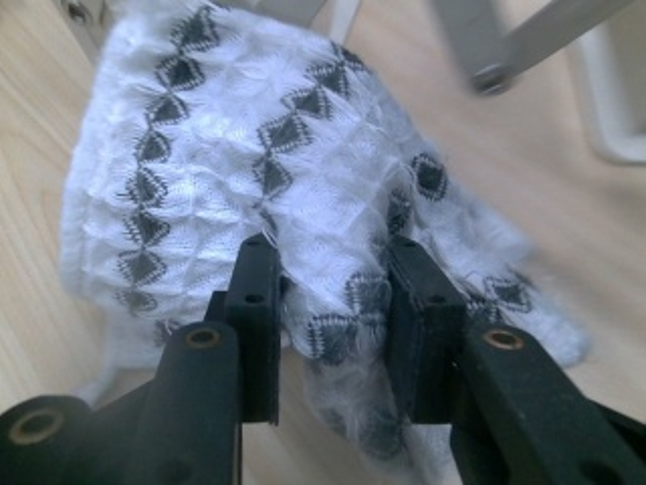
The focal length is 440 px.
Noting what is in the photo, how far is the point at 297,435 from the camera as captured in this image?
12.7 cm

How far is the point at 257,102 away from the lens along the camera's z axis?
0.095m

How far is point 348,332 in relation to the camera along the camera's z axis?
0.082 metres

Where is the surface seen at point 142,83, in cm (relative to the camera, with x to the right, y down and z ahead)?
(-4.1, -3.6, 9.7)

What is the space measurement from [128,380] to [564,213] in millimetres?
150

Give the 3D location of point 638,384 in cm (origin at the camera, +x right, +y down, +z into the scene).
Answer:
(9.1, 4.1, 13.4)

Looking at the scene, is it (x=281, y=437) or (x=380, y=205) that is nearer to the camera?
(x=380, y=205)

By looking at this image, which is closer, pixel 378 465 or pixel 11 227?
pixel 378 465

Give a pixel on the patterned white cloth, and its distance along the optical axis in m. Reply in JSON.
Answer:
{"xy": [265, 162], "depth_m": 0.093}

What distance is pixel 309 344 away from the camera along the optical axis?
84 millimetres

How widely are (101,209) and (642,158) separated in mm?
178

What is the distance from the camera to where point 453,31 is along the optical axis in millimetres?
109

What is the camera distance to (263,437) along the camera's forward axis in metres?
0.127

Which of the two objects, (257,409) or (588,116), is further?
(588,116)

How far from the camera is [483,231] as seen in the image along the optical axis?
129mm

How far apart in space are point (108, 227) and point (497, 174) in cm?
13.0

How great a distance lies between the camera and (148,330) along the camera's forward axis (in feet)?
0.365

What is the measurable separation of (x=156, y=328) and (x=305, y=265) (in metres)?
0.048
